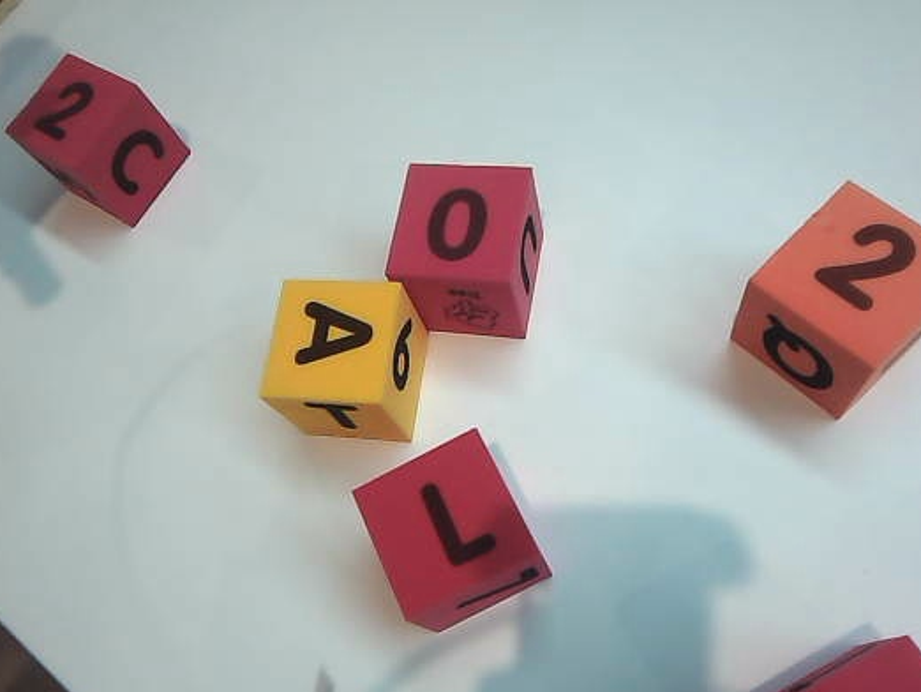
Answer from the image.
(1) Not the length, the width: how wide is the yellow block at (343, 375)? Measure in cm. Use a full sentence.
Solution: Measured across, the yellow block at (343, 375) comes to 6.4 centimeters.
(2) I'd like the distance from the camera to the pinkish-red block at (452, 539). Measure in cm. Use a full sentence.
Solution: The camera sees the pinkish-red block at (452, 539) at a depth of 27.2 centimeters.
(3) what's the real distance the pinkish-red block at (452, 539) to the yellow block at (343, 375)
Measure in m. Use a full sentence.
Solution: A straight line from the pinkish-red block at (452, 539) to the yellow block at (343, 375) would be 0.076 meters long.
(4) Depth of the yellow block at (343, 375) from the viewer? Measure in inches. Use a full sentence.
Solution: The yellow block at (343, 375) has a depth from the camera of 11.9 inches.
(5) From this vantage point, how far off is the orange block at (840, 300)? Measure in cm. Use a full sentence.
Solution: The orange block at (840, 300) sits 26.7 centimeters from the camera.
